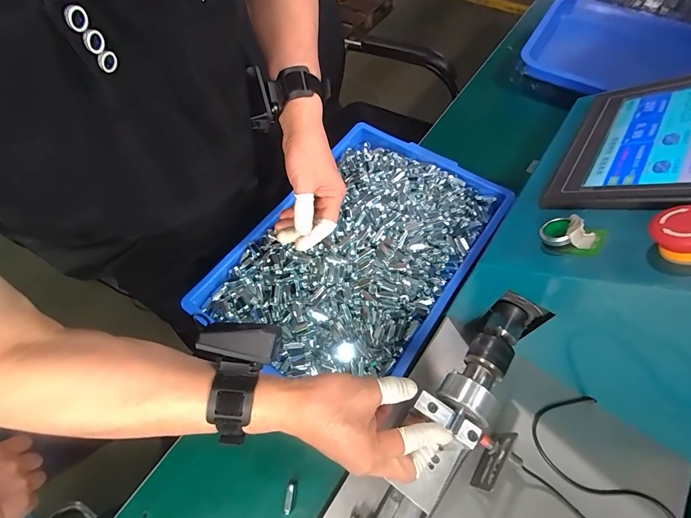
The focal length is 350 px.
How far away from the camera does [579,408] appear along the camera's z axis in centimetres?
40.0

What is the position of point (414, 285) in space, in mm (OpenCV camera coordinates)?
(90, 34, 461)

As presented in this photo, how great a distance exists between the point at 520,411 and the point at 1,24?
0.52 m

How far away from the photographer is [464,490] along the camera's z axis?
1.222 feet

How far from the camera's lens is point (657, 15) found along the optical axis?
76.7 centimetres

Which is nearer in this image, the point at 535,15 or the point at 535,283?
the point at 535,283

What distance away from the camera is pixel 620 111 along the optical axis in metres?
0.39

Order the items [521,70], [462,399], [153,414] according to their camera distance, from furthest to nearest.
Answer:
[521,70]
[462,399]
[153,414]

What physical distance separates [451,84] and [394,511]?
3.375 feet

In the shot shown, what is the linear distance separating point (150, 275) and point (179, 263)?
4.2 cm

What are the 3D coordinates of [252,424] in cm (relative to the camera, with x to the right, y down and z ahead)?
(-7.7, 13.8, 29.0)

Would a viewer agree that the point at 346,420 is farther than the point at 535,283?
No

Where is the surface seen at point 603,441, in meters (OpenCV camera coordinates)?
(0.280, 0.199, 0.386)

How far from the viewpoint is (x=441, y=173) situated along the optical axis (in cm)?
55.6

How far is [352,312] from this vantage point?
1.489ft

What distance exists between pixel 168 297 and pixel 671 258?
572 mm

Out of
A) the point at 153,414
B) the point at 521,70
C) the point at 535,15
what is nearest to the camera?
the point at 153,414

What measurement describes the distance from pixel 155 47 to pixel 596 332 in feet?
1.70

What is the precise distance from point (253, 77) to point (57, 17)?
0.24 meters

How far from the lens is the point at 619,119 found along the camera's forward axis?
0.38 metres

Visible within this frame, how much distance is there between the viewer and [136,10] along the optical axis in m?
0.20

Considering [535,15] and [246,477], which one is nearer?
[246,477]

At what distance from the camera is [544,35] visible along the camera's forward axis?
0.75 metres
